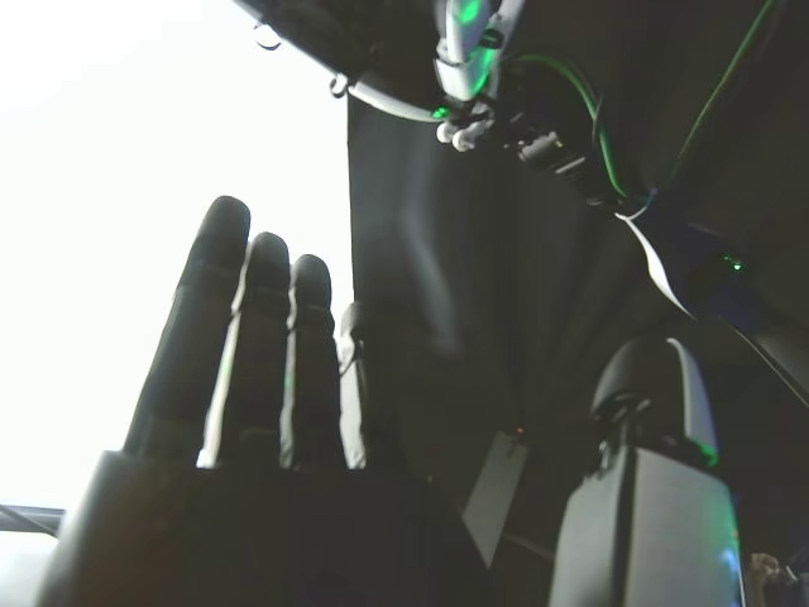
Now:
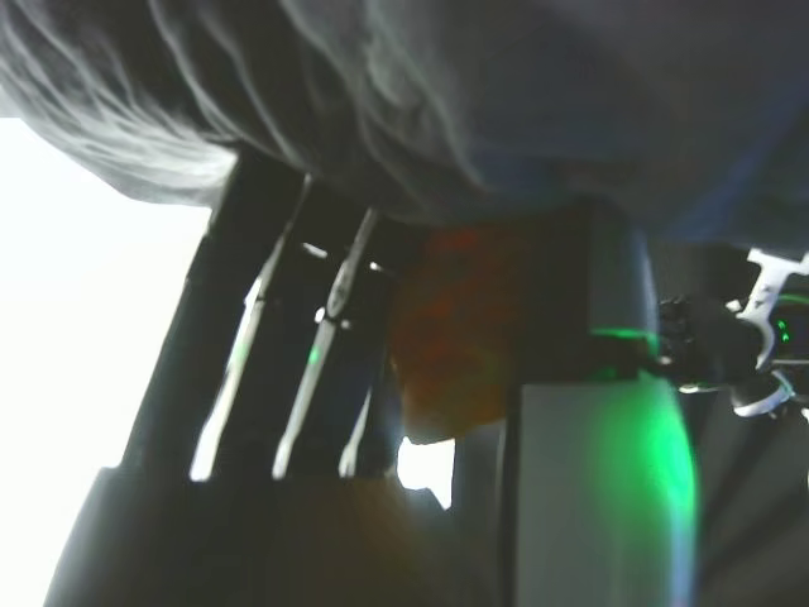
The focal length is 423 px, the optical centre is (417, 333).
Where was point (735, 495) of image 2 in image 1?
[626, 303]
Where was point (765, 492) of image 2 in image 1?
[652, 297]
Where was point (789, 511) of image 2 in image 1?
[672, 312]
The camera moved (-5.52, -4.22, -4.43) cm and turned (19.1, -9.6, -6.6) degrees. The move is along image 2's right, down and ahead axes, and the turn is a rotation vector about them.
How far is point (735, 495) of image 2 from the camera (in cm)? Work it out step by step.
Same point in image 1: (626, 303)
Lens distortion: too large to triangulate
Depth by eye ≈ 71.5 cm
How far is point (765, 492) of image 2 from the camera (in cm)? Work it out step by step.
Same point in image 1: (652, 297)
Lens distortion: too large to triangulate
Depth by eye ≈ 69.9 cm
